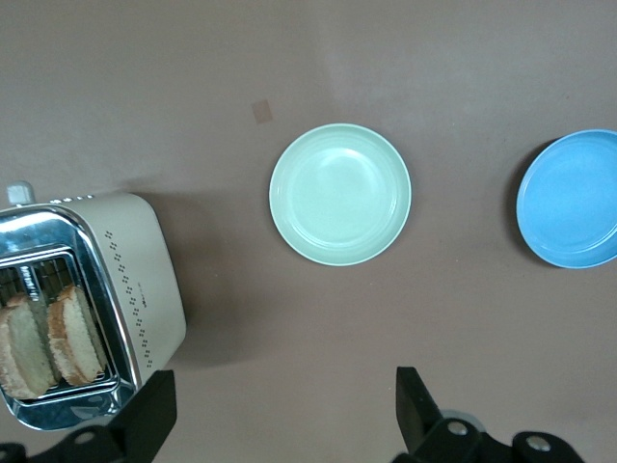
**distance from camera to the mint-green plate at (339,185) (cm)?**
54.0

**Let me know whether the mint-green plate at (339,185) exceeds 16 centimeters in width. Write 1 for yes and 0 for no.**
1

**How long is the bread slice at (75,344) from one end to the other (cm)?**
9.2

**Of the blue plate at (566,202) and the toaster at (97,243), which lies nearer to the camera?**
toaster

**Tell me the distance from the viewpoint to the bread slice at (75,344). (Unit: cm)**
36.3

